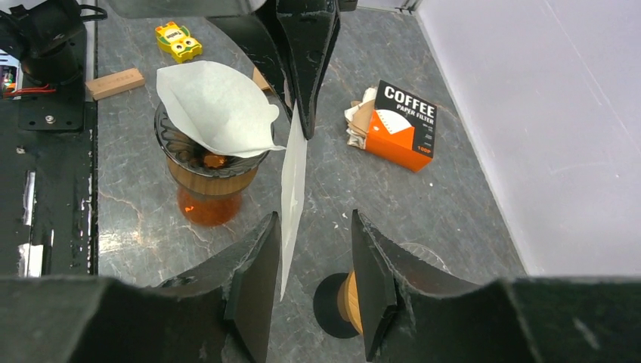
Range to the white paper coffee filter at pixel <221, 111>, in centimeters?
The camera is 33.0 cm from the white paper coffee filter at pixel <221, 111>.
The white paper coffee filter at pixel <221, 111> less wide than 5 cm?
no
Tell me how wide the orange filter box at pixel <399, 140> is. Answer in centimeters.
I'd put it at 12.7 cm.
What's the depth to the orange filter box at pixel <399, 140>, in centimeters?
Estimated at 57.7 cm.
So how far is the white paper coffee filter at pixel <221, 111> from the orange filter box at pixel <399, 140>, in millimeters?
About 345 mm apart.
